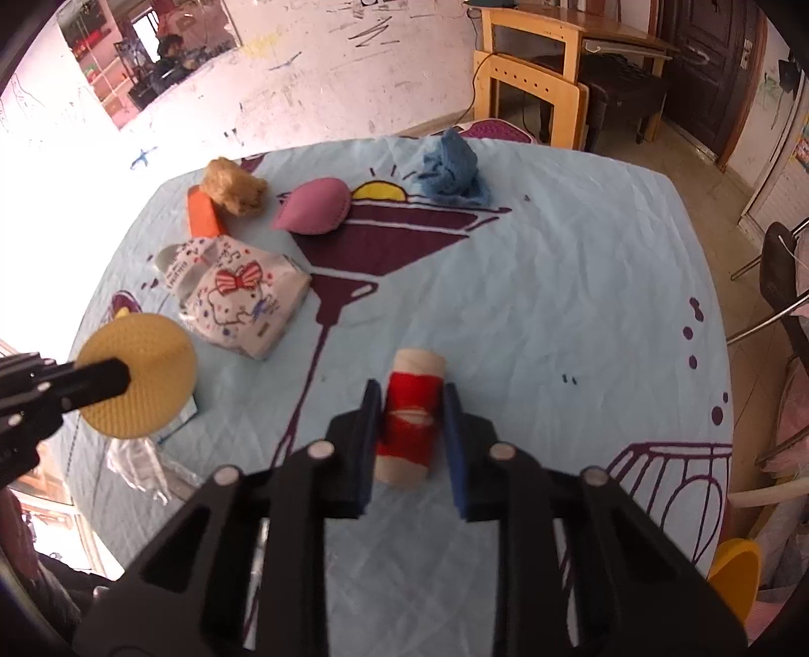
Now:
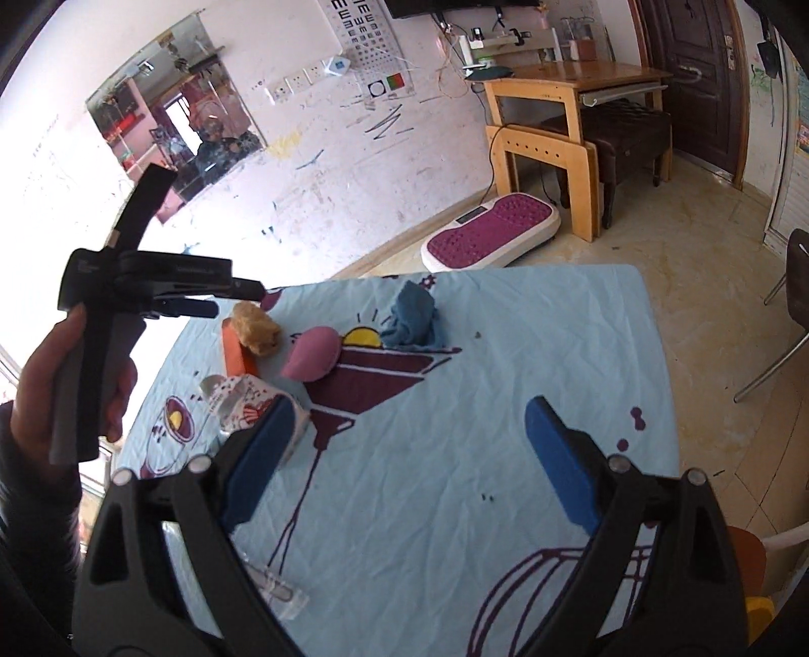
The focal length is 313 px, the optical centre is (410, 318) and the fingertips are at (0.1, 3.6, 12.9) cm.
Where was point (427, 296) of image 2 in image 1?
[469, 149]
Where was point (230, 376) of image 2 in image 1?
[198, 238]
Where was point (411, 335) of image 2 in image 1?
[457, 183]
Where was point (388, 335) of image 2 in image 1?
[430, 177]
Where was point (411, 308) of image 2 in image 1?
[457, 153]
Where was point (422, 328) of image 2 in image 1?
[467, 178]
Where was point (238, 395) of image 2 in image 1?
[207, 265]
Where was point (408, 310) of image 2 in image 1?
[454, 155]
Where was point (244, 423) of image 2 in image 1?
[216, 296]
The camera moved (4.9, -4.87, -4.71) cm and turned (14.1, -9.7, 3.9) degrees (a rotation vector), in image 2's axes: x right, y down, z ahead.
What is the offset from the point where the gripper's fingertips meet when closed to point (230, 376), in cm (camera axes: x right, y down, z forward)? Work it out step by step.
In image 1: (198, 238)
Lens distortion: too large to triangulate
Depth by eye ≈ 24.7 cm
Right of the camera ≈ -16.4 cm
Down from the camera ≈ 5.2 cm
Offset = (right, down, depth) - fingertips = (-16.4, 5.2, 24.7) - (0.1, 3.6, 12.9) = (-16.5, 1.6, 11.8) cm
Between the fingers? no
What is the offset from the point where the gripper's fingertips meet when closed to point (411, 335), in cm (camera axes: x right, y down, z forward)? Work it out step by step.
In image 1: (457, 183)
Lens distortion: small
Corrected for the turn = (457, 183) rotated by (-14.1, 9.7, -3.9) degrees = (501, 260)
Shift in x = 501 - 411 = 90 px
Pixels from centre = 501 - 410 = 91 px
Depth = (focal length × move right - pixels from centre × move ahead) / shift = (313 × 4.9 - 91 × (-4.71)) / 90 = (1533.7 - (-428.61)) / 90 = 1962.31 / 90 = 21.8 cm
Right of the camera = (x - centre x) × depth / focal length = (411 - 410) × 21.8 / 313 = 0.1 cm
Down from the camera = (y - centre y) × depth / focal length = (335 - 318) × 21.8 / 313 = 1.2 cm
Offset = (right, down, depth) - fingertips = (0.1, 1.2, 21.8) - (0.1, 3.6, 12.9) = (0.0, -2.4, 8.9) cm
Between the fingers? no
